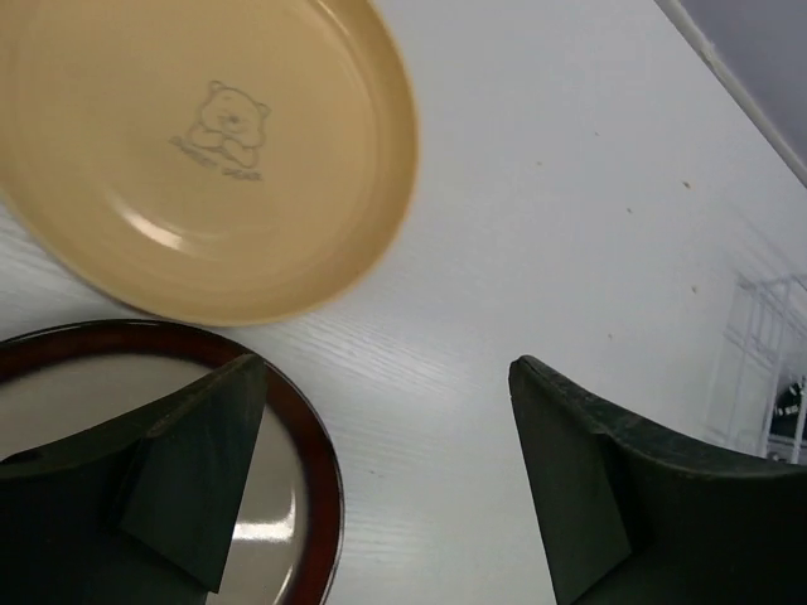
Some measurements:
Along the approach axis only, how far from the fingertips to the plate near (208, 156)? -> The plate near (208, 156) is 12.0 cm ahead.
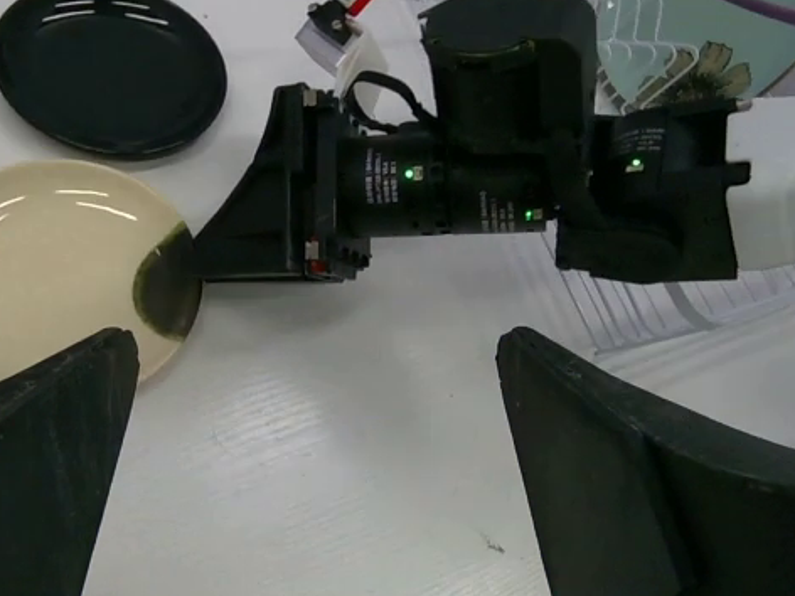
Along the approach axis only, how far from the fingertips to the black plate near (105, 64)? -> The black plate is 30.3 cm ahead.
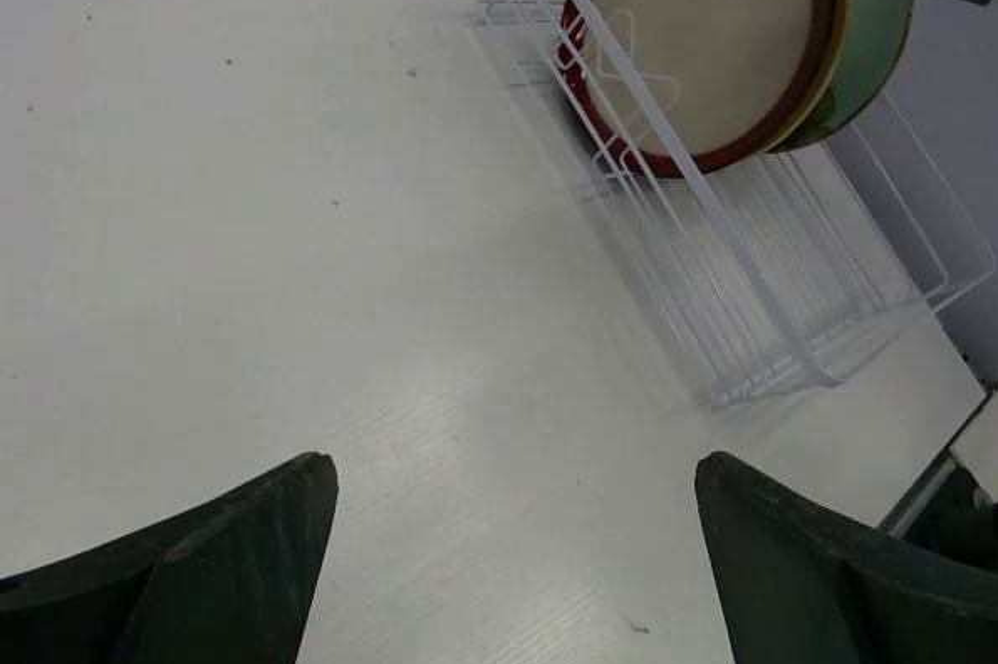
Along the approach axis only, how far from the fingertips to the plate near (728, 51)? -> The plate near (728, 51) is 41.5 cm ahead.
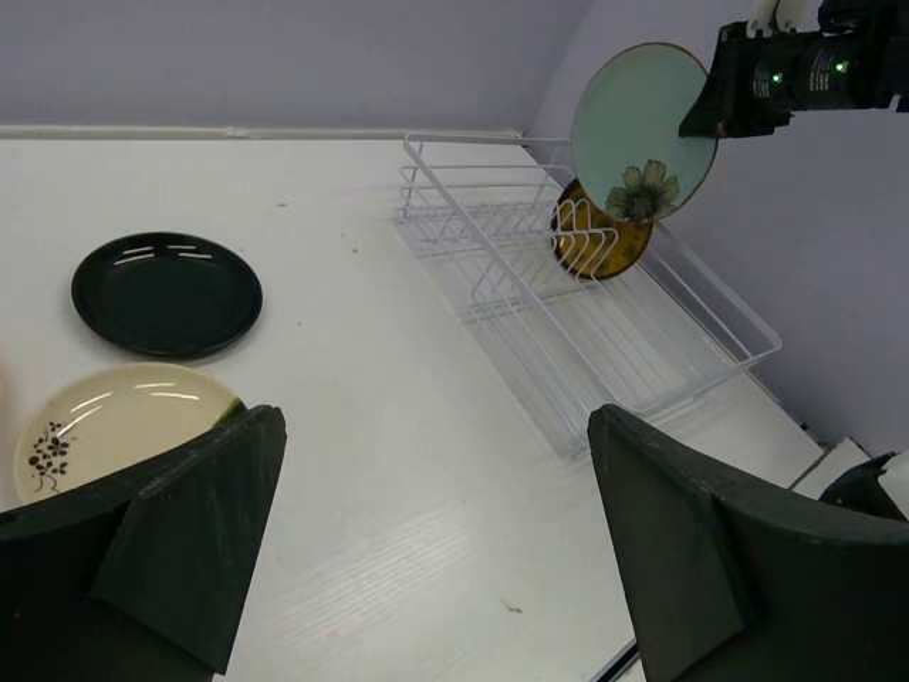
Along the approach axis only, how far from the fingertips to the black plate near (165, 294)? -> The black plate near (165, 294) is 26.4 cm ahead.
